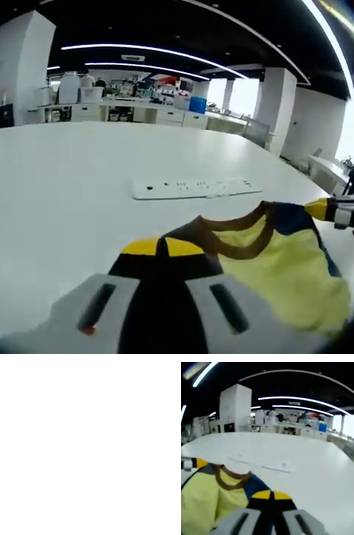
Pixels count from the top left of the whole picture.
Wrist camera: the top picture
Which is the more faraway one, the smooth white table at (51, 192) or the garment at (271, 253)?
smooth white table

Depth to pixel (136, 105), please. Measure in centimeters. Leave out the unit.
197

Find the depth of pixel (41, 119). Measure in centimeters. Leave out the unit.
165

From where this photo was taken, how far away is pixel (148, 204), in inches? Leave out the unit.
9

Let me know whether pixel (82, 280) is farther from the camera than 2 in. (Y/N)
Y

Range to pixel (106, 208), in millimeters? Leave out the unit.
200

